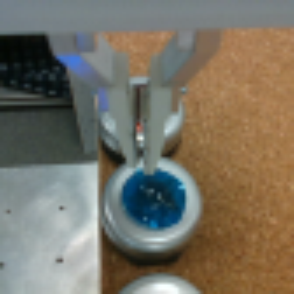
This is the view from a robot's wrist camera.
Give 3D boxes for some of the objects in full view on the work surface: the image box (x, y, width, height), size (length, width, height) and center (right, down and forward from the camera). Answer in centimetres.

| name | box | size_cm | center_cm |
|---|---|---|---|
| round silver metal container | [102, 158, 101, 104] | [6.7, 6.2, 4.2] | [0.3, 4.8, 25.8] |

